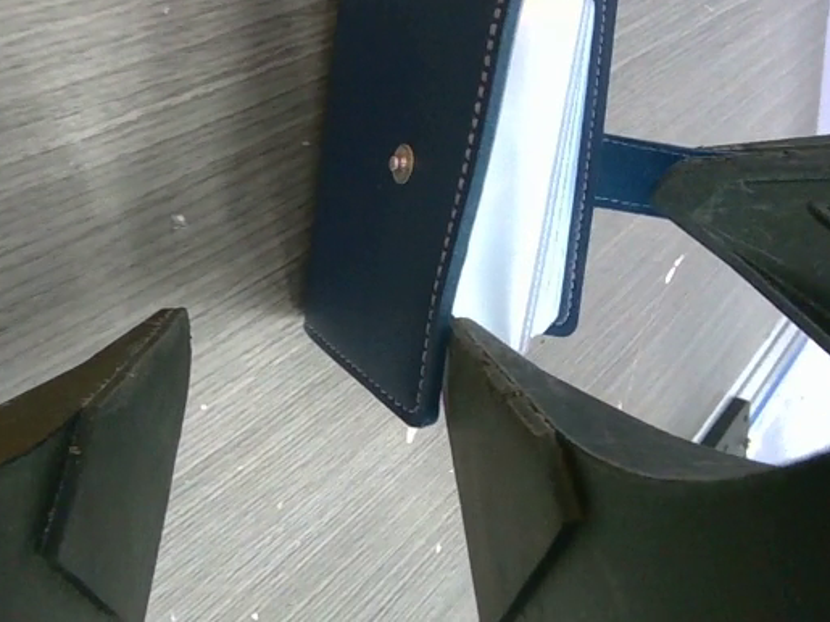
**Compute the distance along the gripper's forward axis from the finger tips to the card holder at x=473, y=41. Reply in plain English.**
Along the tool axis, the card holder at x=473, y=41 sits beyond the tool tip by 3.9 cm.

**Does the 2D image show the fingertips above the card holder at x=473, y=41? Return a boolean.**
False.

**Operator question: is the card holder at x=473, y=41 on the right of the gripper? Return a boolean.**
True

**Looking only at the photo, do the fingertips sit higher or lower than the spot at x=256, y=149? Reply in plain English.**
The fingertips are lower in the photo.

